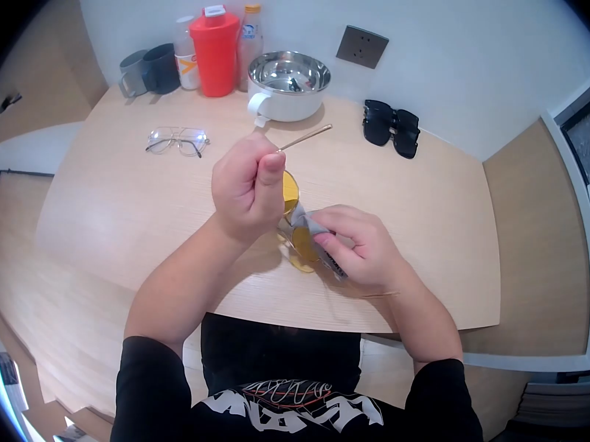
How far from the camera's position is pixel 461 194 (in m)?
0.473

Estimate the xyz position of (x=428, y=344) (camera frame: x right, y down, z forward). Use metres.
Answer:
(0.195, 0.179, 0.253)

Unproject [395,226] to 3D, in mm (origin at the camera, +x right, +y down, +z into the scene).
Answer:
(213, 9, 450)

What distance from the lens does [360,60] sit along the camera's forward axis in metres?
0.368

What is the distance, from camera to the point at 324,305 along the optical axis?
327 mm

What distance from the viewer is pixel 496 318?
37.1 cm

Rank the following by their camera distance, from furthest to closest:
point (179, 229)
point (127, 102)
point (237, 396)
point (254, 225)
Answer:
point (127, 102) → point (179, 229) → point (237, 396) → point (254, 225)

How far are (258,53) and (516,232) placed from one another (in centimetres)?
84.6

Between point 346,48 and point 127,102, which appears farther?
point 127,102

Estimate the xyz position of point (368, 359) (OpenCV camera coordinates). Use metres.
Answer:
(0.394, 0.754, 1.024)

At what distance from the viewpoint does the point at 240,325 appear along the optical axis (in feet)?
1.519

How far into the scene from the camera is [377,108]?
18.39 inches

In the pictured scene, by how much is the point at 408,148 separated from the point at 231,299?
47.8 centimetres

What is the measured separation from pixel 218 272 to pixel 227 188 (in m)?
0.115

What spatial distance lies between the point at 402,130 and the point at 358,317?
426 mm

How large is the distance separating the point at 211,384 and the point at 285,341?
257 mm

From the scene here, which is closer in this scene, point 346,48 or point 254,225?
point 254,225

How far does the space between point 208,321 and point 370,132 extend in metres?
0.579

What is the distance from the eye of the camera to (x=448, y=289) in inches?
16.59

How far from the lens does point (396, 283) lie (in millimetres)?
254

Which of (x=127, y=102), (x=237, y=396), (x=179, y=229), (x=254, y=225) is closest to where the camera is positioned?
(x=254, y=225)

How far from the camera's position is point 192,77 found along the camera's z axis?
386mm

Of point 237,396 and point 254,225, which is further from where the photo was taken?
point 237,396
